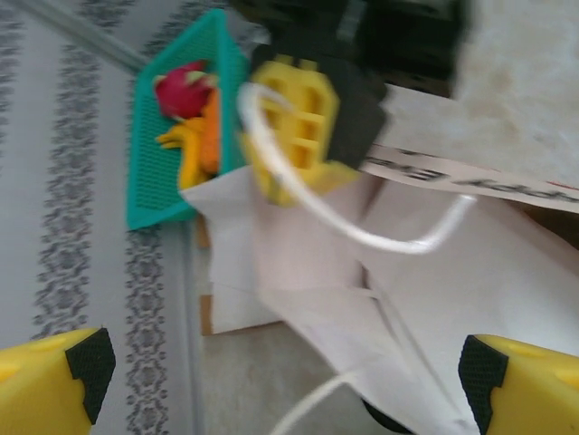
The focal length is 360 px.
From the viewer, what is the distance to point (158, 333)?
24.14 inches

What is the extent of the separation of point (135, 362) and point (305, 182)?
53.3cm

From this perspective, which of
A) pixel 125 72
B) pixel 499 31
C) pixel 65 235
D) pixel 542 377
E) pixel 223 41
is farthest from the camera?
pixel 125 72

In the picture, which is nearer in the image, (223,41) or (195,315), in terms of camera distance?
(223,41)

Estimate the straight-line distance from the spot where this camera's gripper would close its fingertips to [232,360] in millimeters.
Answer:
505

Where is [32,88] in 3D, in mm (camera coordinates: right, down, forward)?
(-425, -223, 595)

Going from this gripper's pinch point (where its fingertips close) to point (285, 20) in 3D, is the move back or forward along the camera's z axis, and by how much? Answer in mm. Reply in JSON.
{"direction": "forward", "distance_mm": 54}

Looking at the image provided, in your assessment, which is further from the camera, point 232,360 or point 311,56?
point 232,360

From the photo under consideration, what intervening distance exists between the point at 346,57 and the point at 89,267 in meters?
0.56

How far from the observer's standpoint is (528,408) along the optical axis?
7.0 centimetres

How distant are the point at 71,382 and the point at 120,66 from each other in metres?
0.83

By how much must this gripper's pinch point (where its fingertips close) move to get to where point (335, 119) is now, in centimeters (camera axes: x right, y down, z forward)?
(2.0, -7.4, 4.6)

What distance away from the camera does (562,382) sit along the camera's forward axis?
69mm

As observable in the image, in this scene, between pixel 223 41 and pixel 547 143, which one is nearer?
pixel 547 143

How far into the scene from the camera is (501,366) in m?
0.08

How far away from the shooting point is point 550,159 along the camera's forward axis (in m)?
0.35

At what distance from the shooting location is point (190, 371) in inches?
24.54

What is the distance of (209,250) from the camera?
64.7 centimetres

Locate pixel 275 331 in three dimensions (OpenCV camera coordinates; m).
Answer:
(-0.012, 0.161, 0.519)

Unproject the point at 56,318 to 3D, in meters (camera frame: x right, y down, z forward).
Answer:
(-0.322, 0.139, 0.500)

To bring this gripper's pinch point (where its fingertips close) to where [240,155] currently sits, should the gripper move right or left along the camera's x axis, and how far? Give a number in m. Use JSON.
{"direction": "left", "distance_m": 0.070}

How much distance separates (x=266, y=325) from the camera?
526 millimetres

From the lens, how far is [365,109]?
0.15m

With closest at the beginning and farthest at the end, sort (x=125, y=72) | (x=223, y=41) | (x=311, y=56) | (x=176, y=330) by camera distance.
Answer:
(x=311, y=56), (x=223, y=41), (x=176, y=330), (x=125, y=72)

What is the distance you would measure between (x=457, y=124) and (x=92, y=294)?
56.9cm

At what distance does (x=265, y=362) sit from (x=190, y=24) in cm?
67.2

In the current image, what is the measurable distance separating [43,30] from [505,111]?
77.3cm
